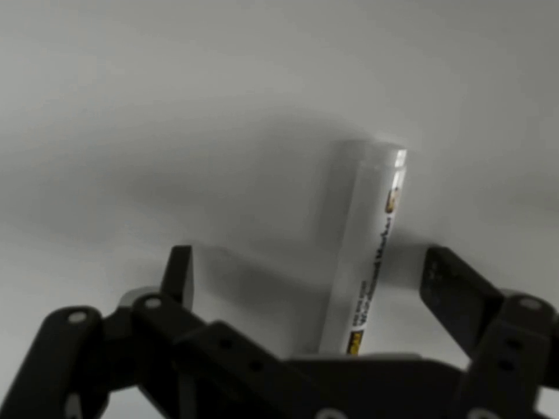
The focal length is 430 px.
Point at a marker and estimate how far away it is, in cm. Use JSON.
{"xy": [381, 170], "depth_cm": 14.9}
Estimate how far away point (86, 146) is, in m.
0.163
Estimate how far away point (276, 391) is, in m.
0.076
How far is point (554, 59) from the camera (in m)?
0.132
